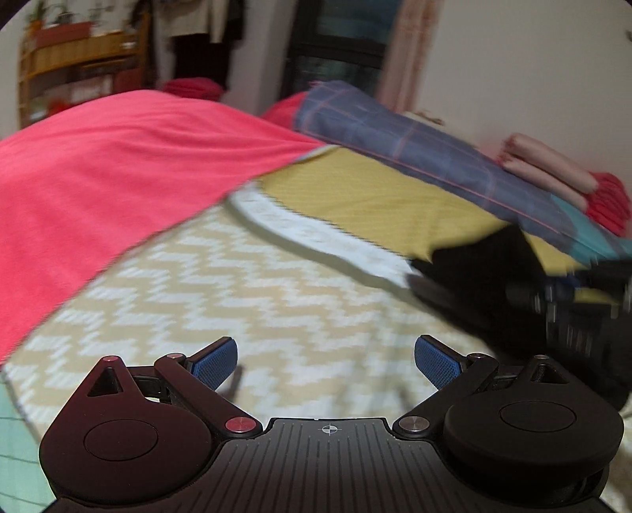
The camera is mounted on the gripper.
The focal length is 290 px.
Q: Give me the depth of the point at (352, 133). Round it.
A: ~92 cm
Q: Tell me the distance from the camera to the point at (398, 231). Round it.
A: ~37 cm
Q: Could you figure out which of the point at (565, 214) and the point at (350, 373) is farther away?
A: The point at (565, 214)
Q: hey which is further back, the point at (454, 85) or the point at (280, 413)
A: The point at (454, 85)
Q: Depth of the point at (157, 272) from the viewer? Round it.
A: ~22 cm
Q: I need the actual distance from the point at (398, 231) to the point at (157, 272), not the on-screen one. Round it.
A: ~28 cm
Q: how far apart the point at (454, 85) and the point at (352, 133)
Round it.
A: ~81 cm
